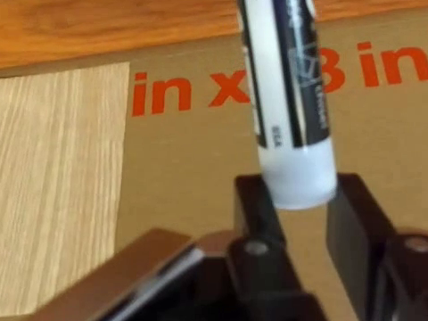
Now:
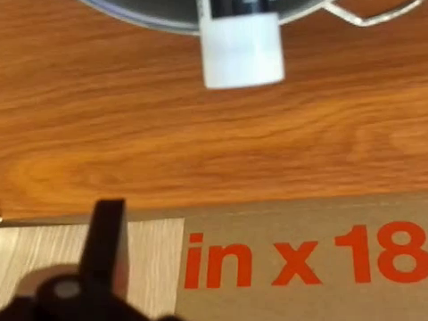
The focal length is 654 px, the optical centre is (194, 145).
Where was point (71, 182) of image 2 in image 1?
[25, 28]
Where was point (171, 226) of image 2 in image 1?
[118, 68]
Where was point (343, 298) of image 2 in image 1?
hidden
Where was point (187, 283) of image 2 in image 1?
[135, 112]
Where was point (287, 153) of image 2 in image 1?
out of view
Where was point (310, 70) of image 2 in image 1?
out of view
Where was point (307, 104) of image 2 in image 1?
out of view
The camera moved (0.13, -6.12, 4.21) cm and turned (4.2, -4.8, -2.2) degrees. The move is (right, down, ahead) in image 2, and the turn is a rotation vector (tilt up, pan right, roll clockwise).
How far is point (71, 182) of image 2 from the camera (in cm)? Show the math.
Same point in image 1: (25, 28)
Lens distortion: small
Corrected for the turn = (25, 28) rotated by (-4.2, 4.8, 2.2) degrees = (87, 73)
Shift in y = 73 - 182 = -109 px
Pixels from centre = 73 - 145 = -72 px
Depth = (focal length * move down - pixels from centre * move ahead) / shift = (654 * (-6.12) - (-72) * 4.21) / (-109) = (-4002.48 - (-303.12)) / (-109) = -3699.36 / (-109) = 33.9 cm
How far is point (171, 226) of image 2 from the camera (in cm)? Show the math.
Same point in image 1: (118, 68)
Lens distortion: small
Corrected for the turn = (118, 68) rotated by (-4.2, 4.8, 2.2) degrees = (175, 115)
Shift in y = 115 - 226 = -111 px
Pixels from centre = 115 - 145 = -30 px
Depth = (focal length * move down - pixels from centre * move ahead) / shift = (654 * (-6.12) - (-30) * 4.21) / (-111) = (-4002.48 - (-126.3)) / (-111) = -3876.18 / (-111) = 34.9 cm
